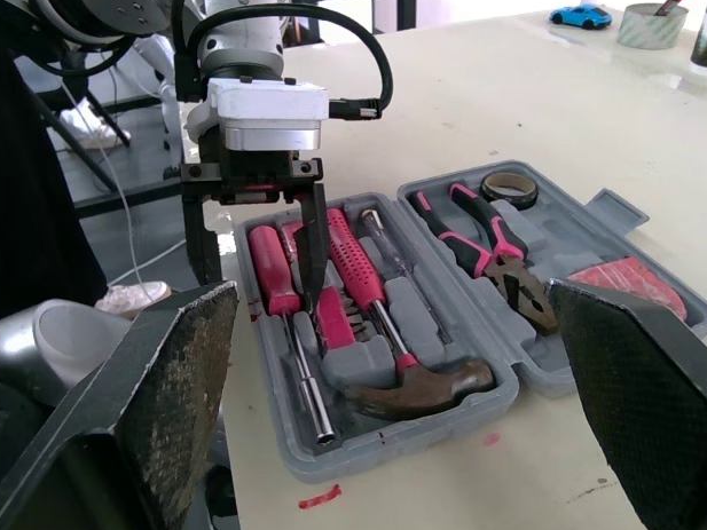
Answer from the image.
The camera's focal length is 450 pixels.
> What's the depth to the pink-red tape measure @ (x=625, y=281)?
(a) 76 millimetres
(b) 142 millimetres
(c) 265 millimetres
c
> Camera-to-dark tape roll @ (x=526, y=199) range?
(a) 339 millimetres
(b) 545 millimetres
a
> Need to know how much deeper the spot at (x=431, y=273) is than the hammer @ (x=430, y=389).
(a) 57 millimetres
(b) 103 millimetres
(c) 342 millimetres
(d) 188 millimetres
a
